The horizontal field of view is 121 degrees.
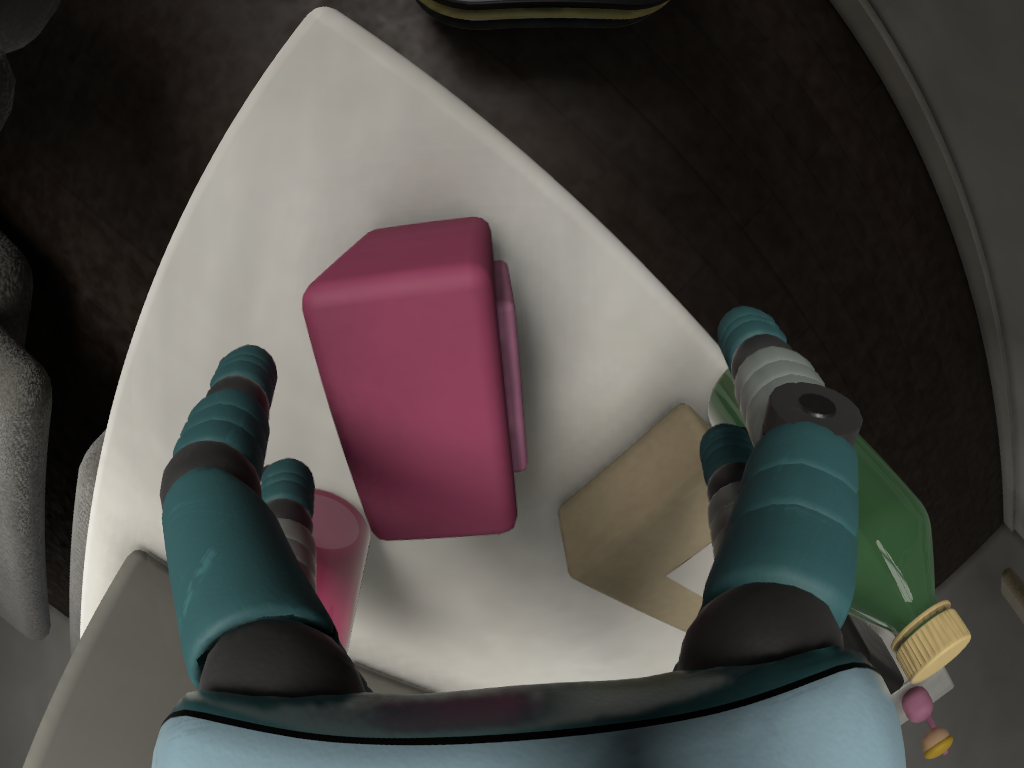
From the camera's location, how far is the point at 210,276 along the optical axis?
0.18 meters

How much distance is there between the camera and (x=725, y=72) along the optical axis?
2.455 feet

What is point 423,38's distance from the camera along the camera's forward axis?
2.323 feet

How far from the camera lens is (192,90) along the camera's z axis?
27.46 inches

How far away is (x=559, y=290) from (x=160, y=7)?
1122 mm

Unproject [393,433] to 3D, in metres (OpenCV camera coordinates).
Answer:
(-0.033, 0.014, 0.130)

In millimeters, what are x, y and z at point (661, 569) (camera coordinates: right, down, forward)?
(71, 88, 211)

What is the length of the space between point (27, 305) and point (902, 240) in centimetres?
212.6

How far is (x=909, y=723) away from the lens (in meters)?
1.51

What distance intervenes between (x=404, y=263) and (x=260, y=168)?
0.335 feet

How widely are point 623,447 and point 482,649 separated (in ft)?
0.67

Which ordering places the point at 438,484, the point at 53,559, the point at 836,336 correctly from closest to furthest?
the point at 438,484, the point at 836,336, the point at 53,559

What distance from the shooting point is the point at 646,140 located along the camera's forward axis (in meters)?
0.82

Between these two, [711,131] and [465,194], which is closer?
[465,194]

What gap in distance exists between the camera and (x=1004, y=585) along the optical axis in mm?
1285

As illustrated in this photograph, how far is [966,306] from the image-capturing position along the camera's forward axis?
1.01m

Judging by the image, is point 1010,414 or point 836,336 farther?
point 1010,414

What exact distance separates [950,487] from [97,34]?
313.6 centimetres

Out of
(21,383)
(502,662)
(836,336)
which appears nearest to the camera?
(502,662)

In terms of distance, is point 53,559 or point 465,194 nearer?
point 465,194

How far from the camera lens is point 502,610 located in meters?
0.30

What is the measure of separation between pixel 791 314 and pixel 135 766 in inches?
50.66

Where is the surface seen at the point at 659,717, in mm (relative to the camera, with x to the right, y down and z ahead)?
(11, 25, 29)
